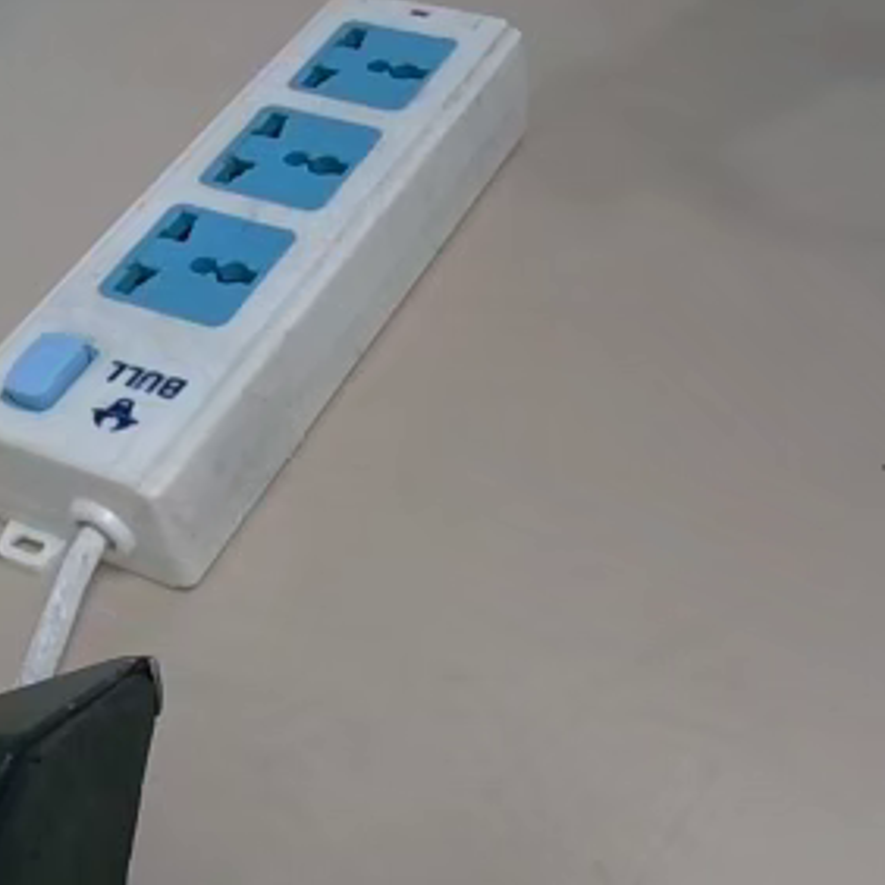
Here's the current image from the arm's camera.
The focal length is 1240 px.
Check whether the long white three-socket power strip measures more than 1 in from side to side. Write 1 for yes and 0 for no.
1
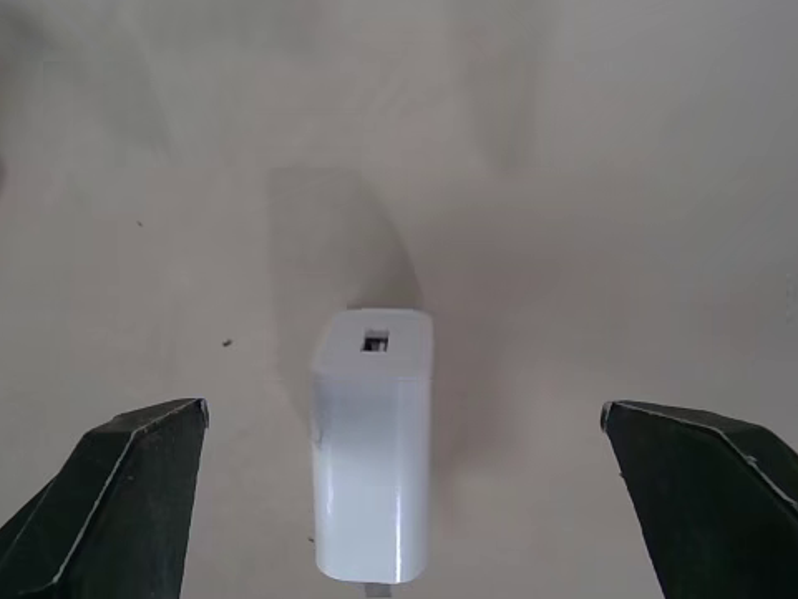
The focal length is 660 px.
Check whether the white charger measures more than 1.4 in from side to side. Write 1 for yes and 0 for no.
0
